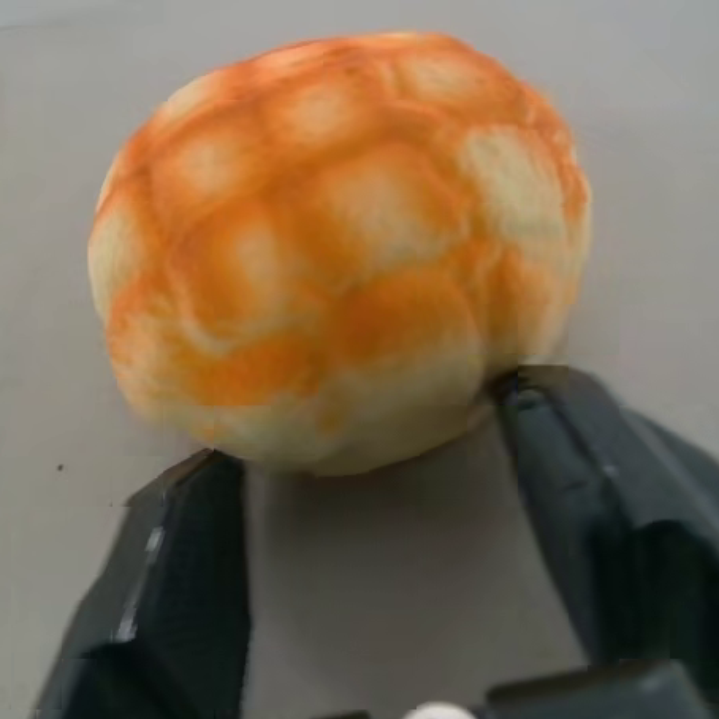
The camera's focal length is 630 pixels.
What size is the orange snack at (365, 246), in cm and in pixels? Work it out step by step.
Physical span ≈ 7.1 cm
Opposite edges: (105, 322), (585, 182)
Span in pixels = √((585 - 105)² + (322 - 182)²) = 500 px
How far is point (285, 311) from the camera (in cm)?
7.2
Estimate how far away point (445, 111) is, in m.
0.077
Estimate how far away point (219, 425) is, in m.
0.081
